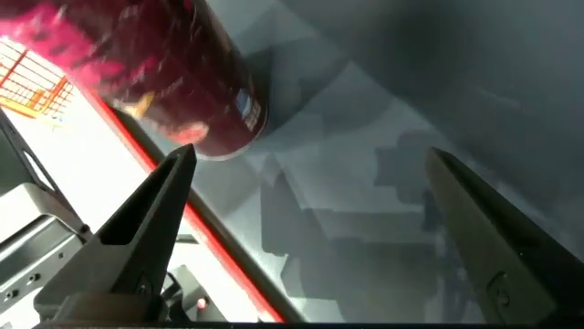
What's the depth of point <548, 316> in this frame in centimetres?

about 6.4 cm

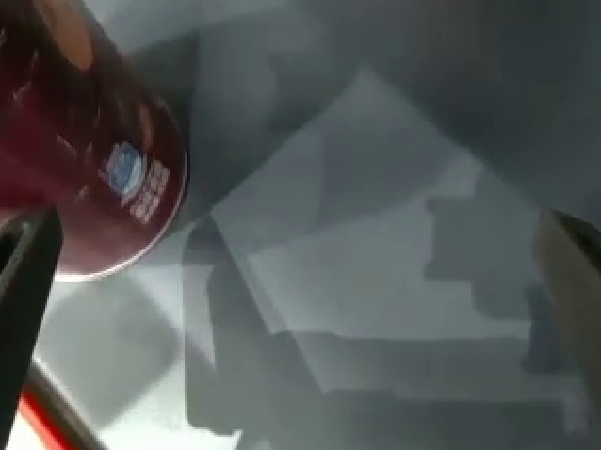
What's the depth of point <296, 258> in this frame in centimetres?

about 19.8 cm

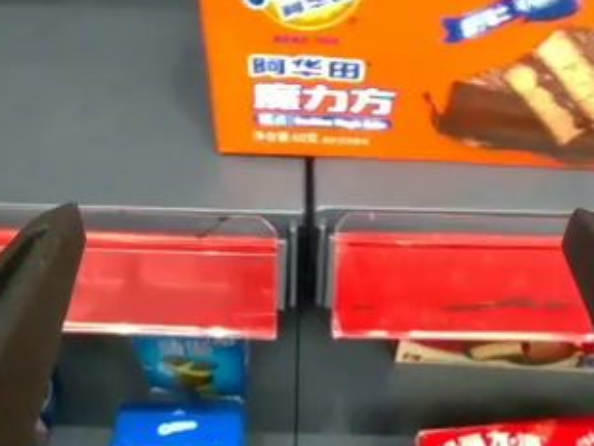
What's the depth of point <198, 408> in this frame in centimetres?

about 47.3 cm

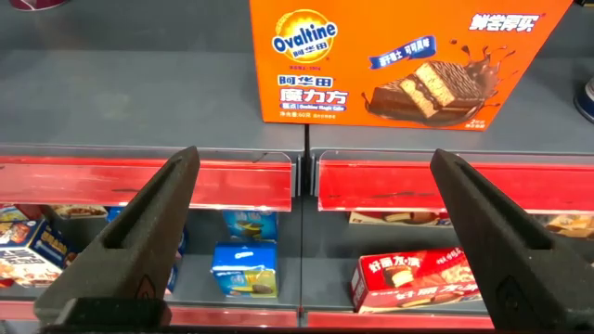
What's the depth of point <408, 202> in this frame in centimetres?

about 23.5 cm

